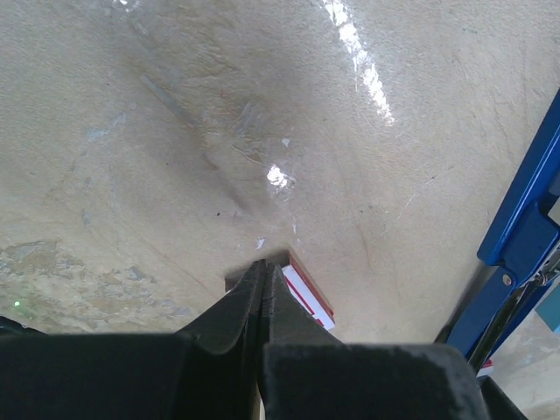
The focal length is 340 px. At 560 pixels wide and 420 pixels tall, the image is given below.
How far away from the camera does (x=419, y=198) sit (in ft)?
0.561

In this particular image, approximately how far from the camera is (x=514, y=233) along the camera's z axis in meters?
0.182

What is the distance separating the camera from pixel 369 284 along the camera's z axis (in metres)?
0.210

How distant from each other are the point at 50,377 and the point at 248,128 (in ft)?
0.383

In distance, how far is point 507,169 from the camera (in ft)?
0.547

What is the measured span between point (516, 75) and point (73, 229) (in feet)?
0.666

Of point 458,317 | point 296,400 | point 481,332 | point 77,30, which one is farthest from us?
point 458,317

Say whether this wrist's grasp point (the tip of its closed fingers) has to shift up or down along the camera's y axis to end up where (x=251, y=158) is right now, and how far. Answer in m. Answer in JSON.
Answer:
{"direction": "up", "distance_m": 0.047}

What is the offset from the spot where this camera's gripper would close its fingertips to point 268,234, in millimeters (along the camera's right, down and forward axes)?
(-1, -13, 26)

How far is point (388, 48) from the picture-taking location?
4.87 inches

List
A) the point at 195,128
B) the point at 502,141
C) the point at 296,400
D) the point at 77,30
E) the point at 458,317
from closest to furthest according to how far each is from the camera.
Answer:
the point at 296,400 < the point at 77,30 < the point at 195,128 < the point at 502,141 < the point at 458,317

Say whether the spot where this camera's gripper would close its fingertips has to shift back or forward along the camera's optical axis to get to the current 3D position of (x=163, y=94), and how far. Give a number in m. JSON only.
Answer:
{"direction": "back", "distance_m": 0.024}

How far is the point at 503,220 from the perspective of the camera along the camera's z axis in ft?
0.596

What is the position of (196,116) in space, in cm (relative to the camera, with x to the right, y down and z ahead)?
(-3.4, -3.7, 13.1)

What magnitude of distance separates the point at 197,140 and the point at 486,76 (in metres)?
0.119

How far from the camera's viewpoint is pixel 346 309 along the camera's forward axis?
22.4cm

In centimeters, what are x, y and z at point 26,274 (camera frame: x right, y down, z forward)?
(-13.1, 3.1, 17.0)

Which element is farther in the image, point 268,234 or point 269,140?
point 268,234

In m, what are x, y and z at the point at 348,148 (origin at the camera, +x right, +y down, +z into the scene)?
(0.027, -0.028, 0.148)

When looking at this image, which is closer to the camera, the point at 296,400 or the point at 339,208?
the point at 296,400

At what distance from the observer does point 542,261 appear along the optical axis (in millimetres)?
167

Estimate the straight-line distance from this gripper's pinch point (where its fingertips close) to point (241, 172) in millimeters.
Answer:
43

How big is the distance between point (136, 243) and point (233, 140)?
7.4 cm

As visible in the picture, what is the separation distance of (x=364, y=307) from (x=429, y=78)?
0.148 m

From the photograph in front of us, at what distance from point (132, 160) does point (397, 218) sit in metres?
0.130

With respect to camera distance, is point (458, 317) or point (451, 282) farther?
point (458, 317)

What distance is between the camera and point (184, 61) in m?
0.118
